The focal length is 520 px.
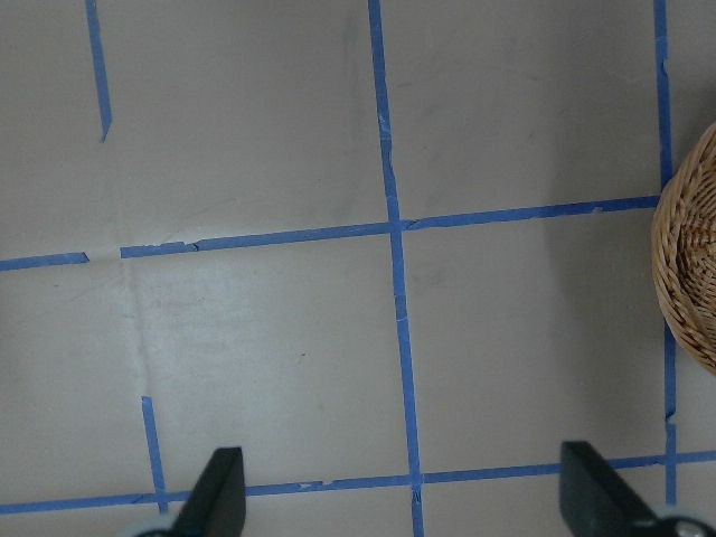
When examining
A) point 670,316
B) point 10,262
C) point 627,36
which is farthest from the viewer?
point 10,262

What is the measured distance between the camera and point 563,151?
0.449 metres

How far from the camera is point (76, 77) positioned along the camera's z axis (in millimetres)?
454

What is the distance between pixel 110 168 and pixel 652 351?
1.686 feet

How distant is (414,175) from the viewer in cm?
45.5

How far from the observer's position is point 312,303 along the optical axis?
0.473 metres

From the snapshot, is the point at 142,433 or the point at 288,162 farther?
the point at 142,433

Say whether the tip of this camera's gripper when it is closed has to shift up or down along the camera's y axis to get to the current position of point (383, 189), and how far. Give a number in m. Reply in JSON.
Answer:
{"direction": "up", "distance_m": 0.127}

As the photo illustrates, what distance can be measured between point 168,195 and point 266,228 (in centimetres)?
9.3

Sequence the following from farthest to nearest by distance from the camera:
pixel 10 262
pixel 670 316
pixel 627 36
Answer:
pixel 10 262
pixel 627 36
pixel 670 316

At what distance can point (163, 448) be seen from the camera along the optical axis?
496 mm

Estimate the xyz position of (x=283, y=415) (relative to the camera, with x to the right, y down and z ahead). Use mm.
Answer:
(-72, 138, 488)

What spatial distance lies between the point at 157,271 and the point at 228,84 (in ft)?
0.585

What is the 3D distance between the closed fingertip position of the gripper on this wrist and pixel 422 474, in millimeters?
362

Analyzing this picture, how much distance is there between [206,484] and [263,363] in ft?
1.198

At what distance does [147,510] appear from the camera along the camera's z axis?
0.506 m

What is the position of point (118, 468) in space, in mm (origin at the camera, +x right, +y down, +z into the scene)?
(-234, 193, 501)

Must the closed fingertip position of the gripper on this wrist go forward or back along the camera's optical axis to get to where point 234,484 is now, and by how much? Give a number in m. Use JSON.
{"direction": "back", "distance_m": 0.025}

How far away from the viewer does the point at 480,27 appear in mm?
438

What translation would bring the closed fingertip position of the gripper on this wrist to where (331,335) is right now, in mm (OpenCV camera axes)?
(-38, 3, 316)

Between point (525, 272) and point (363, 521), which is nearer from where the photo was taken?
point (525, 272)

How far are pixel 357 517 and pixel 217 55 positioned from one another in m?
0.442

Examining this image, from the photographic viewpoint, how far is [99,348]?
1.592 ft

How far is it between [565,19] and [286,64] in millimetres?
238

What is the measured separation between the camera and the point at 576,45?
437mm

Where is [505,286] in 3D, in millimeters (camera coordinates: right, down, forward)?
(129, 16, 466)

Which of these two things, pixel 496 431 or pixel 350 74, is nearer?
pixel 350 74
